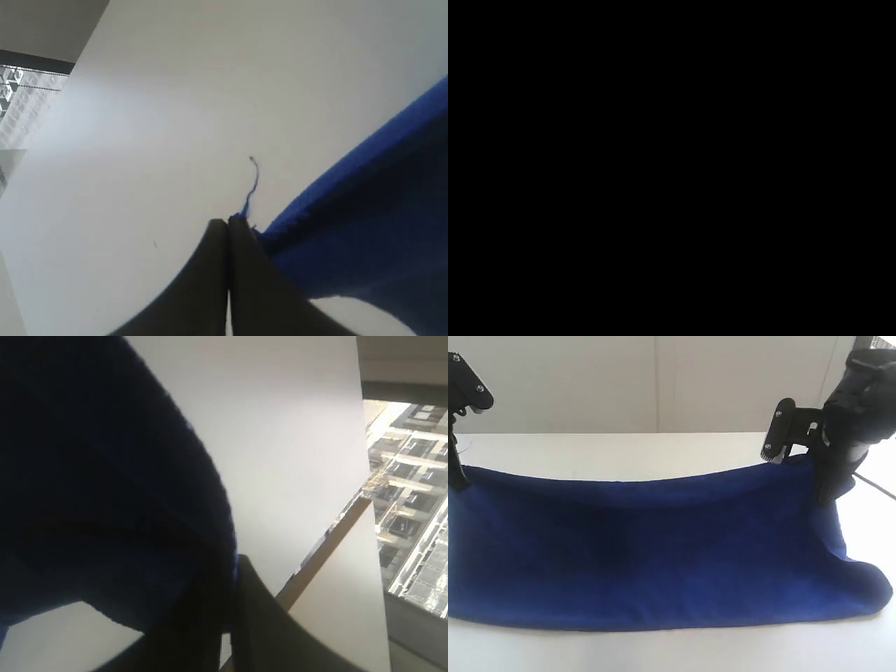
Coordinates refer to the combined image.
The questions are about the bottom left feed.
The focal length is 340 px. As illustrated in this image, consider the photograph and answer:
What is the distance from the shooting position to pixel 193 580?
9.6cm

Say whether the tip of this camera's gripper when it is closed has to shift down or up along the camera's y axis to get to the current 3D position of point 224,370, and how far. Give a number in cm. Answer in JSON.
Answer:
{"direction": "up", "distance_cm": 13.3}

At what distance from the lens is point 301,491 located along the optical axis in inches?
16.04

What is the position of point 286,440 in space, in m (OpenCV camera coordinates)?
(0.066, -0.052, 0.364)

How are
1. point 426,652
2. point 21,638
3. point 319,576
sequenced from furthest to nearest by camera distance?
point 426,652, point 319,576, point 21,638

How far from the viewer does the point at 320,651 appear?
6.5 centimetres

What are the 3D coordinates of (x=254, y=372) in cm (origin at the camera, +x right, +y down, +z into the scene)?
(2.8, -10.5, 31.1)

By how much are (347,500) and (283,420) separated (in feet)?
0.647

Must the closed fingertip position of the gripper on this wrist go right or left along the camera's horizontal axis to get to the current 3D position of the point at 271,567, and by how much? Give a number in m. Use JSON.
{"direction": "right", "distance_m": 0.055}

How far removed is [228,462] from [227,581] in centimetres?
22.3

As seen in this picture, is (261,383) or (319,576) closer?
(261,383)

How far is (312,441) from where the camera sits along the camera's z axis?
15.62 inches

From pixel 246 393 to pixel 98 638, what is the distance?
0.777ft

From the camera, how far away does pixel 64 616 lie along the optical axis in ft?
0.801

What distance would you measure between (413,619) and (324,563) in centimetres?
166.3

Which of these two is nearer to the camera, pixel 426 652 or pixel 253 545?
pixel 253 545

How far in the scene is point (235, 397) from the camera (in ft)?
0.994

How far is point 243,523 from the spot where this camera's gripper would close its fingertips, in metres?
0.234

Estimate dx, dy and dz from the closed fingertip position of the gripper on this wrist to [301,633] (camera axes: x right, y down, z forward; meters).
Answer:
(0.015, -0.004, -0.048)

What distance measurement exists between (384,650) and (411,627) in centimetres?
118.1

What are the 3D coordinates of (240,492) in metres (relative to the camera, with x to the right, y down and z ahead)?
(0.017, 0.003, 0.337)

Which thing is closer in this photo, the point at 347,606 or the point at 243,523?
the point at 243,523

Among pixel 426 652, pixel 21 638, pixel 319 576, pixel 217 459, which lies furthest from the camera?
pixel 426 652

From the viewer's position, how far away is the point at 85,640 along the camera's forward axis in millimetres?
260

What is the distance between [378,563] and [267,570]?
359 millimetres

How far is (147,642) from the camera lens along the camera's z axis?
0.068 m

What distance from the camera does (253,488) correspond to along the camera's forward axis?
34.8cm
